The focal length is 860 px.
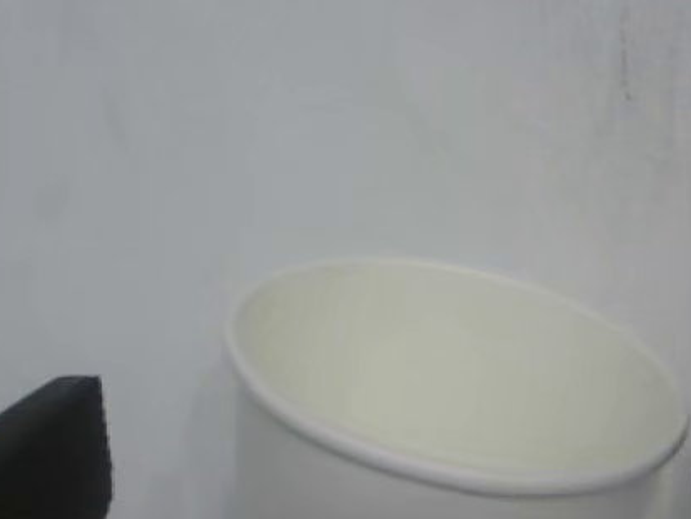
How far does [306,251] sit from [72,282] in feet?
0.19

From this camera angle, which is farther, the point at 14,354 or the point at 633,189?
the point at 14,354

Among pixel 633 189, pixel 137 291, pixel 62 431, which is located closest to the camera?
pixel 62 431

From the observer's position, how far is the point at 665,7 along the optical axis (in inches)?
6.02

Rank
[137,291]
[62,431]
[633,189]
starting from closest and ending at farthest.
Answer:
[62,431] < [633,189] < [137,291]

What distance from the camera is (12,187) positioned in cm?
20.3

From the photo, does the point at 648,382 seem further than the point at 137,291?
No

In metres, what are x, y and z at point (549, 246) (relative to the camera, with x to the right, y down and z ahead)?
(0.040, -0.003, 0.166)

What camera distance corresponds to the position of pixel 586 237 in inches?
6.44

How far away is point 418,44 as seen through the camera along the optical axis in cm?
16.9

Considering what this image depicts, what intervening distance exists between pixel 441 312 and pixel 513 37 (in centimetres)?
5.7

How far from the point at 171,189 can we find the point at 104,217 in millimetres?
18

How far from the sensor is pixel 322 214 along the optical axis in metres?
0.18

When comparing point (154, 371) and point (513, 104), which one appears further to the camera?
point (154, 371)

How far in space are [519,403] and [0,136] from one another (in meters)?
0.13

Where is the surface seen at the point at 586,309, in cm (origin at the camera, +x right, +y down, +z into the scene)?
(4.7, 1.0, 16.6)

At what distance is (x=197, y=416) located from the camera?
19.6 cm

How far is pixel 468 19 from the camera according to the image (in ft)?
0.54

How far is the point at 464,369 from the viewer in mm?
176

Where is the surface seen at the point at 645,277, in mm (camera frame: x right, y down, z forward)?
(57, 4, 161)

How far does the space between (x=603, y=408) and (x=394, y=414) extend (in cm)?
4.3

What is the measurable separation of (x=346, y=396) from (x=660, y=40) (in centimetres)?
9.4

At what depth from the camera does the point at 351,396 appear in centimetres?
18.1
